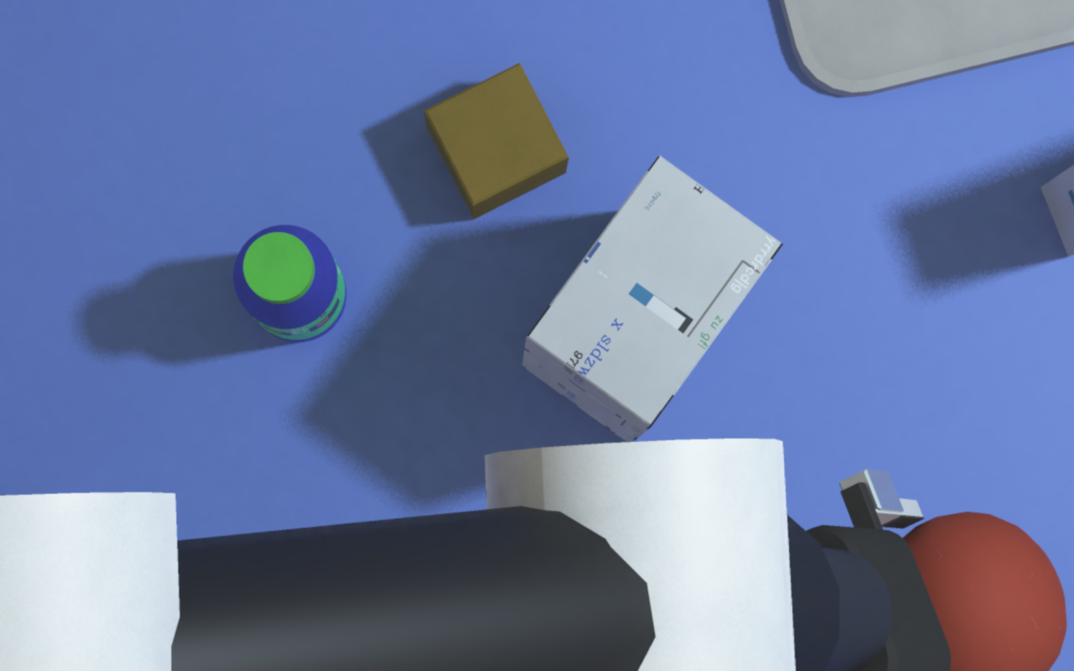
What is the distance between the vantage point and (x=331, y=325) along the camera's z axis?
1189 mm

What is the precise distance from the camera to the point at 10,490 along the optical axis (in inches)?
46.83

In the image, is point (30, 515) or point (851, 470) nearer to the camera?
point (30, 515)

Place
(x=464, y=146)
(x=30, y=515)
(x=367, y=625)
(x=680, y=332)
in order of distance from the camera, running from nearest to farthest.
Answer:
(x=30, y=515) < (x=367, y=625) < (x=680, y=332) < (x=464, y=146)

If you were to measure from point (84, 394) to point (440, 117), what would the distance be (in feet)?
0.71

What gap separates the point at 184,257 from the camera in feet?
3.94

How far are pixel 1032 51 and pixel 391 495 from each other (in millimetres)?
375

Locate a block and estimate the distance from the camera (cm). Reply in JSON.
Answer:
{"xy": [497, 141], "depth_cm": 115.8}

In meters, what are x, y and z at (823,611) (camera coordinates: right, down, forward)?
(0.096, 0.092, 0.837)

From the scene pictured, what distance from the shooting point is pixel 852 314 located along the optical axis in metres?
1.20

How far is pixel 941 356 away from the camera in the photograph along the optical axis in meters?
1.20

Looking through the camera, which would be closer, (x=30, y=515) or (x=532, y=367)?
(x=30, y=515)

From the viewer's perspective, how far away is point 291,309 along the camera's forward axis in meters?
1.10

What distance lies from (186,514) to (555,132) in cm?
25.2

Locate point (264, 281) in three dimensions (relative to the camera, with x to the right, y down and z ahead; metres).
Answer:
(-0.118, -0.023, 1.084)

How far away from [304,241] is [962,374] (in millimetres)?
328

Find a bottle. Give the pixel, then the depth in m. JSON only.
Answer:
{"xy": [290, 283], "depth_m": 1.084}

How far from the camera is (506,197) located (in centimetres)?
118.5

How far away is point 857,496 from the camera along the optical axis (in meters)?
0.99
